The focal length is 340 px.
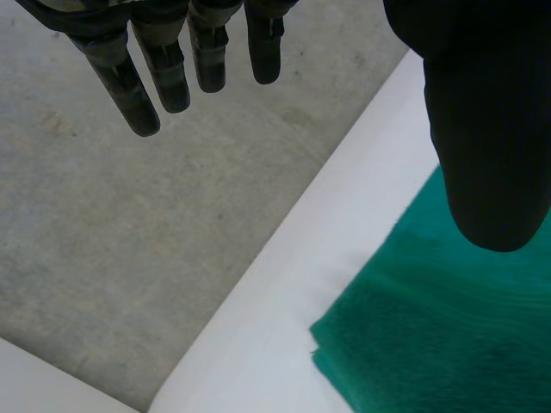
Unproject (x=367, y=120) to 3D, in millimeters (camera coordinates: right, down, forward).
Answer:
(172, -169, 637)

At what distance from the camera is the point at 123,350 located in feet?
1.932

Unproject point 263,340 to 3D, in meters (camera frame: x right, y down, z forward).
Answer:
(-0.016, 0.163, 0.420)

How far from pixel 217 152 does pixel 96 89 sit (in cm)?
22.1

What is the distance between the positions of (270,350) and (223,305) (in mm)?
233

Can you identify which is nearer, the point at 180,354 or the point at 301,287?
the point at 301,287

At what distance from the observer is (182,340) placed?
613 mm

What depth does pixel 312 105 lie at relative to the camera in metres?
0.659

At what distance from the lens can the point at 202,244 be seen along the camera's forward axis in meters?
0.615

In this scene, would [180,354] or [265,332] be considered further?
[180,354]

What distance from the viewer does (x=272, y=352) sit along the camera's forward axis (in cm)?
39.0

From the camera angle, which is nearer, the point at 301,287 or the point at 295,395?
the point at 295,395

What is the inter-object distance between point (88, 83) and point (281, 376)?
1.757 ft

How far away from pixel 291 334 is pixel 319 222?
18.4cm

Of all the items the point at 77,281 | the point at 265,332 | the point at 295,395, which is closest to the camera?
the point at 295,395

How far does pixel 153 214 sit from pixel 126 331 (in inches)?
8.30

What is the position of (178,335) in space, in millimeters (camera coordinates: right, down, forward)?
(-177, 230, 612)

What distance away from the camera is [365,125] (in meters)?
0.626

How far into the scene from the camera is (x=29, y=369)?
52.3 centimetres

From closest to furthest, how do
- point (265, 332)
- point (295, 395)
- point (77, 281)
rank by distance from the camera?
point (295, 395), point (265, 332), point (77, 281)

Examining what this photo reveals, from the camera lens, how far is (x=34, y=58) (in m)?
0.530

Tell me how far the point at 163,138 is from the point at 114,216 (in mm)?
158

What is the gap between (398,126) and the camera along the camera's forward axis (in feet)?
1.761
